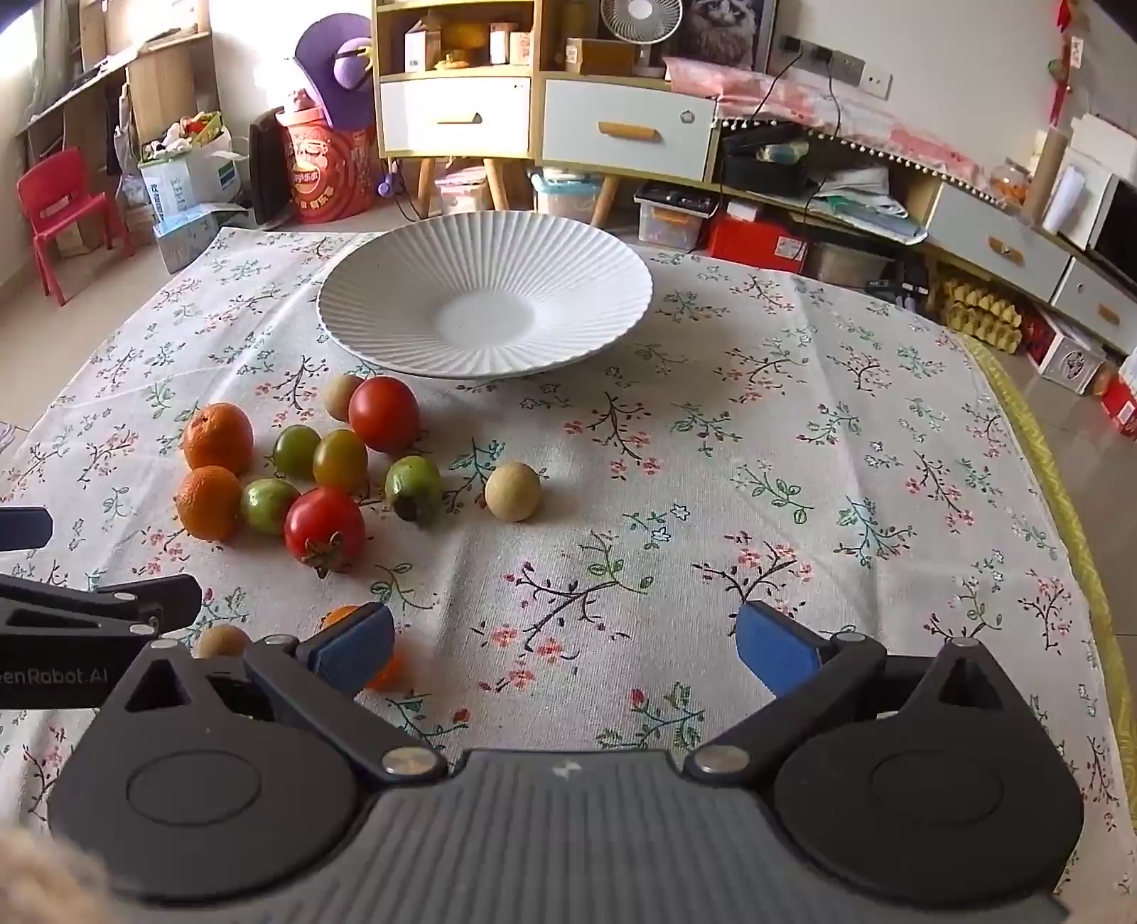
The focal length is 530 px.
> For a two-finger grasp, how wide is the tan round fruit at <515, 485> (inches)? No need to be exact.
1 in
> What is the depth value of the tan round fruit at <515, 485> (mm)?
227 mm
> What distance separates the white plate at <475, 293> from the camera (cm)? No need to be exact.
35 cm
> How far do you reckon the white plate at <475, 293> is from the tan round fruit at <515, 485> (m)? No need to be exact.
0.18 m
